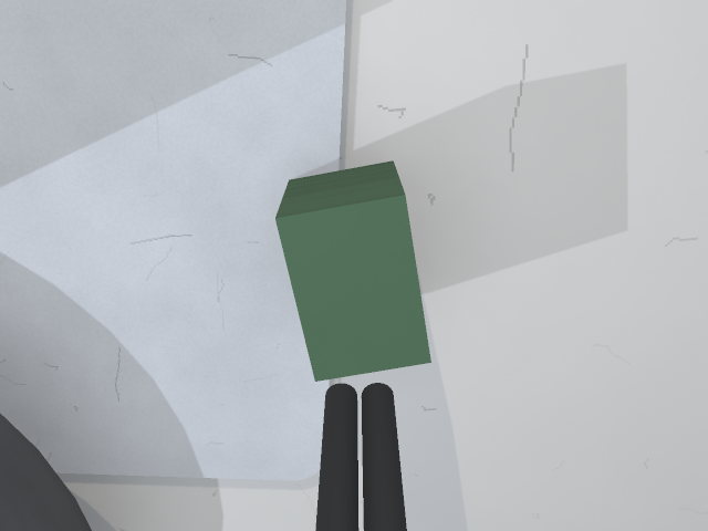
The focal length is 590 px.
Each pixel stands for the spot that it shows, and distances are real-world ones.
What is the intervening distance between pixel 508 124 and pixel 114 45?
0.117 meters

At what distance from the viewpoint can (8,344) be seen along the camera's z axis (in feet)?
0.667

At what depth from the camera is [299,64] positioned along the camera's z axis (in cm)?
17.0

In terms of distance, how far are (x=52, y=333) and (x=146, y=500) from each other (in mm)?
80

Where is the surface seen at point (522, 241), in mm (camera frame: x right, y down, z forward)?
(56, -8, 195)

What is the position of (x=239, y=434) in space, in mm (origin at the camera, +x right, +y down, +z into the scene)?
(-42, 63, 219)

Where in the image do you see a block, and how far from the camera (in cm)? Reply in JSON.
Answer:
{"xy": [353, 271], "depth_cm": 15.2}

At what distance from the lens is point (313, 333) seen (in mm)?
159

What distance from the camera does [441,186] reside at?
187 mm

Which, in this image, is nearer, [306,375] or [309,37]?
[309,37]

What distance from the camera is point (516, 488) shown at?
23.4cm

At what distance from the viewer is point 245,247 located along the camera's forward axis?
0.191m

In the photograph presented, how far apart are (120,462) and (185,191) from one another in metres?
0.111

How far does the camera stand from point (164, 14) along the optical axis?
0.165 m

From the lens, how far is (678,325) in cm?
20.8

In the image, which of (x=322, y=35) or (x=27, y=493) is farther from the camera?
(x=27, y=493)

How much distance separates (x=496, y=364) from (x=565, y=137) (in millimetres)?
82
